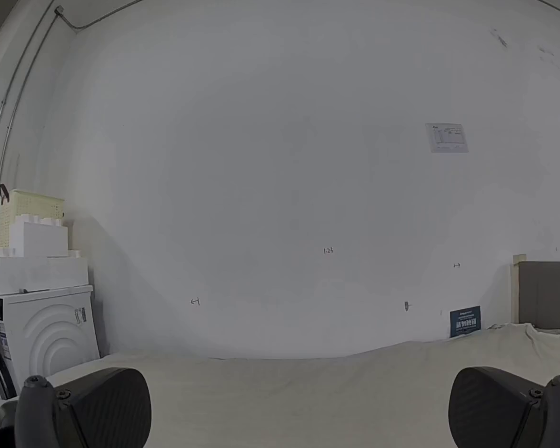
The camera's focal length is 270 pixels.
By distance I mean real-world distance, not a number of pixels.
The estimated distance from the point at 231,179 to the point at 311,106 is 0.54 m.
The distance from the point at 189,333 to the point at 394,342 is 0.97 m.
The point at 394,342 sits 1.07 m from the camera.
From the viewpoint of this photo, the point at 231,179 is 1.27 m away.
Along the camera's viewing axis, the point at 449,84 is 1.17 m out.
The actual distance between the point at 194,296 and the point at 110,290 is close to 0.55 m.
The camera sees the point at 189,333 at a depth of 1.21 m.
